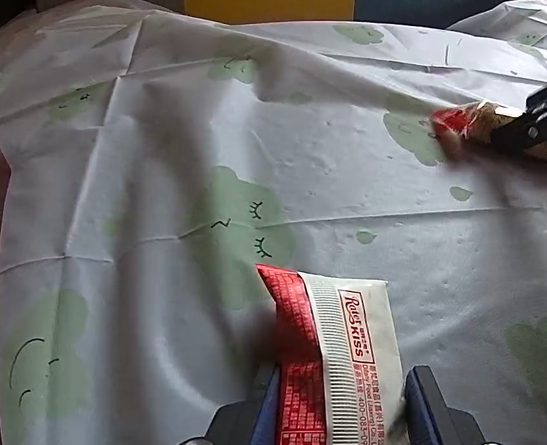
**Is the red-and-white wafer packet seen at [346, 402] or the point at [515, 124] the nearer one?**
red-and-white wafer packet seen at [346, 402]

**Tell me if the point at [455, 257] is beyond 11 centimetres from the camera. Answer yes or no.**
yes

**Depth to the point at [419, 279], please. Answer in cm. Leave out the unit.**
14.9

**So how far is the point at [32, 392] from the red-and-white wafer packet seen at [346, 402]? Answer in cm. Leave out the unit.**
11.5

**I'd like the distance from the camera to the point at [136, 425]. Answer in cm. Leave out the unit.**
11.3

